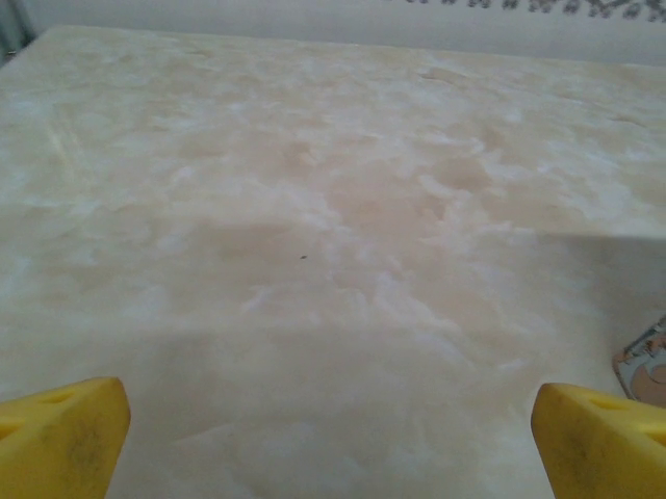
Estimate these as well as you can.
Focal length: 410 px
### Depth check: is the pink tin at x=644, y=366 in front of the spot at x=363, y=56 from the camera's point of view? True or false?
True

### Looking at this photo, what's the depth of the spot at x=659, y=213 in mm? Digits only.
255

### Tell me if the spot at x=103, y=301 is nearer to the camera than 100 mm. True or false?
False

### What distance is there between the pink tin at x=644, y=366 and the spot at x=279, y=317 in mm? Digits only.
153

### between the spot at x=610, y=403 and the spot at x=136, y=457 which is further from camera
spot at x=136, y=457

